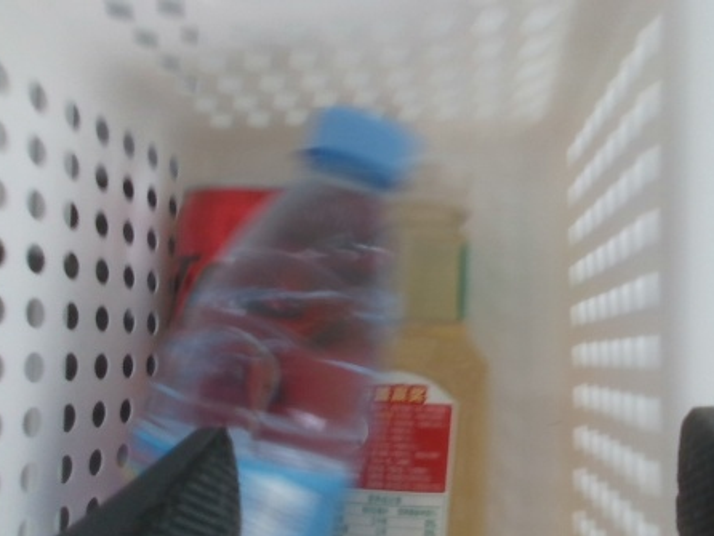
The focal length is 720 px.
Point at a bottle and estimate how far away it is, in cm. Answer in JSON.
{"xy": [271, 349], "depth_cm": 20.0}
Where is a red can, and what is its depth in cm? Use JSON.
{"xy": [218, 208], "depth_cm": 27.8}
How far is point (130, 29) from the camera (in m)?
0.22
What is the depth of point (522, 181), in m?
0.30
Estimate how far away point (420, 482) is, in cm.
25.2
